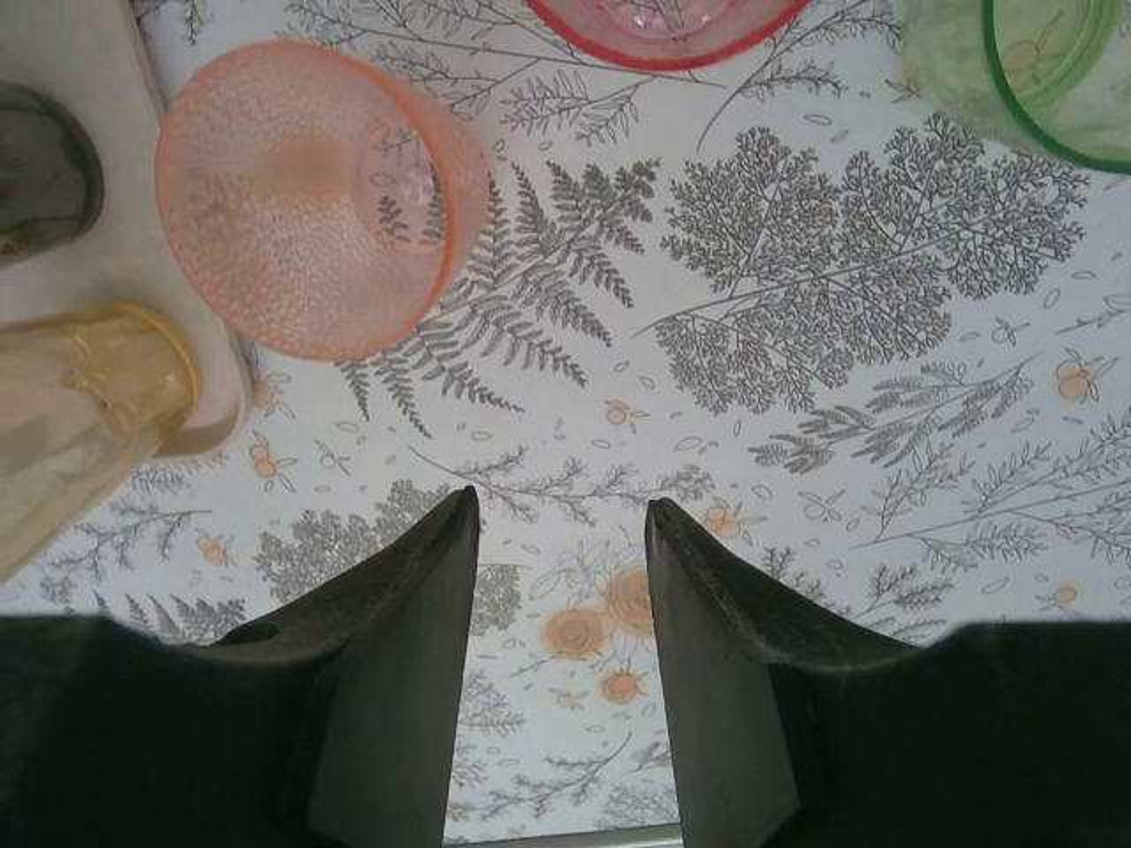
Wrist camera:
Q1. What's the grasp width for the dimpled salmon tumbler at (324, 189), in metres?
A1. Roughly 0.077 m.

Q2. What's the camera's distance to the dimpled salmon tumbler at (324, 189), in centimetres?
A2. 25.4 cm from the camera.

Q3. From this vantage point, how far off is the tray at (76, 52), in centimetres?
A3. 25.1 cm or so.

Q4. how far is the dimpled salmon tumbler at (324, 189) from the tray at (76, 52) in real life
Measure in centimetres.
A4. approx 10.2 cm

